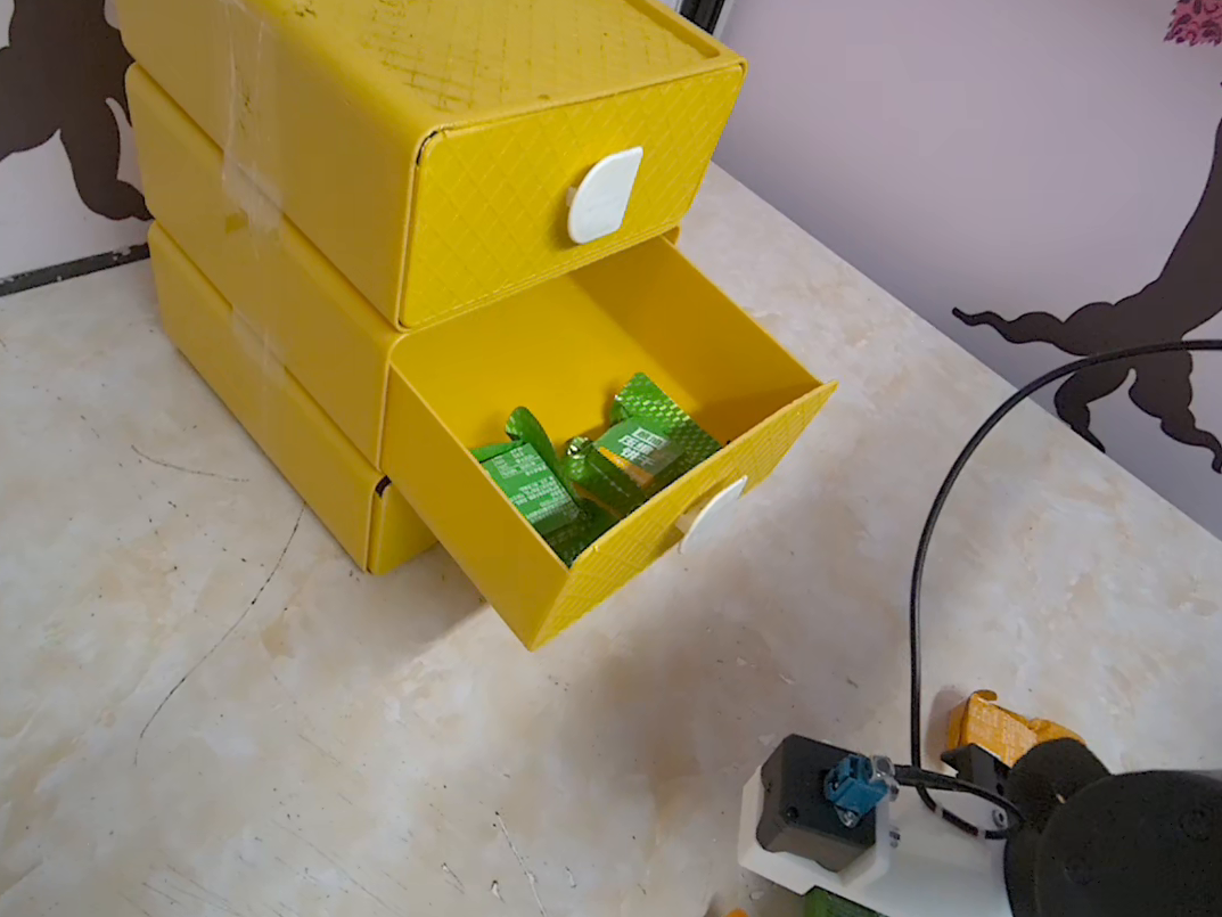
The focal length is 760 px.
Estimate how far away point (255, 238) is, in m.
0.32
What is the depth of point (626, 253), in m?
0.42
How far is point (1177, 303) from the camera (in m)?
0.64
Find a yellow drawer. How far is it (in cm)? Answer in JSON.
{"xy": [416, 64], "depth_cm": 25.9}
